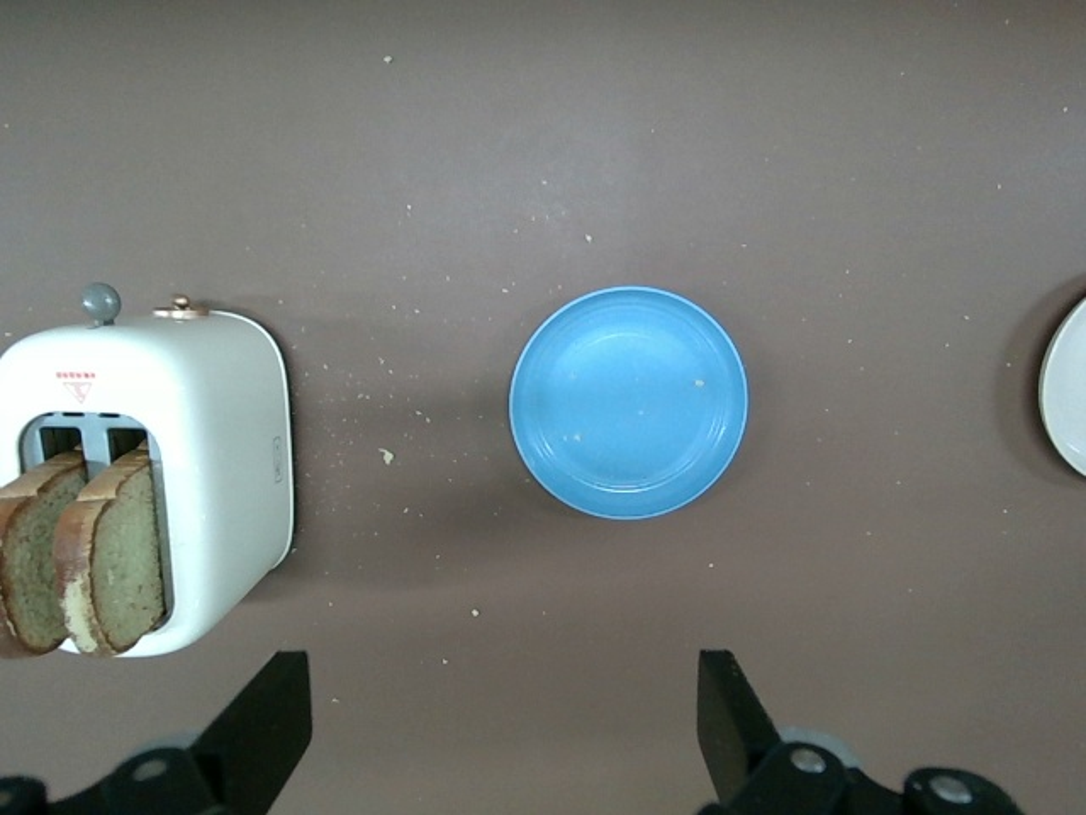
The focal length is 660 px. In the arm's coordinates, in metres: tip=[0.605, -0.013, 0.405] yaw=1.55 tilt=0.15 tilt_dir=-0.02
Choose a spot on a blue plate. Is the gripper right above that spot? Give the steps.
Blue plate: at (628, 394)
Spot straight below the gripper: (535, 378)
Error right in the picture ~ 0.079 m
Error up in the picture ~ -0.018 m
Picture right, in the arm's axes = (cos(yaw), sin(yaw)) = (cos(1.55), sin(1.55)) = (0.021, 1.000)
Picture up, in the arm's axes = (-sin(yaw), cos(yaw)) = (-1.000, 0.021)
Move = error right * picture right + error up * picture up = 0.079 * (0.021, 1.000) + (-0.018) * (-1.000, 0.021) = (0.020, 0.079) m
Goal = tip + move = (0.605, -0.013) + (0.020, 0.079) = (0.625, 0.066) m
Distance to move = sqrt(0.020**2 + 0.079**2) = 0.081 m
Lined up (within 0.02 m)? 0.081 >= 0.02, so no
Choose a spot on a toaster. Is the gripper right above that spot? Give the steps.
Toaster: at (182, 381)
Spot straight below the gripper: (535, 378)
Error right in the picture ~ -0.219 m
Error up in the picture ~ 0.028 m
Picture right, in the arm's axes = (cos(yaw), sin(yaw)) = (cos(1.55), sin(1.55)) = (0.021, 1.000)
Picture up, in the arm's axes = (-sin(yaw), cos(yaw)) = (-1.000, 0.021)
Move = error right * picture right + error up * picture up = -0.219 * (0.021, 1.000) + 0.028 * (-1.000, 0.021) = (-0.033, -0.218) m
Goal = tip + move = (0.605, -0.013) + (-0.033, -0.218) = (0.572, -0.231) m
Distance to move = sqrt((-0.033)**2 + (-0.218)**2) = 0.220 m
Lined up (within 0.02 m)? 0.220 >= 0.02, so no
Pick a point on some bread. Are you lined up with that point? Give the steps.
Bread: at (36, 500)
Spot straight below the gripper: (535, 378)
Error right in the picture ~ -0.285 m
Error up in the picture ~ -0.030 m
Picture right, in the arm's axes = (cos(yaw), sin(yaw)) = (cos(1.55), sin(1.55)) = (0.021, 1.000)
Picture up, in the arm's axes = (-sin(yaw), cos(yaw)) = (-1.000, 0.021)
Move = error right * picture right + error up * picture up = -0.285 * (0.021, 1.000) + (-0.030) * (-1.000, 0.021) = (0.024, -0.286) m
Goal = tip + move = (0.605, -0.013) + (0.024, -0.286) = (0.629, -0.299) m
Distance to move = sqrt(0.024**2 + (-0.286)**2) = 0.287 m
Lined up (within 0.02 m)? 0.287 >= 0.02, so no
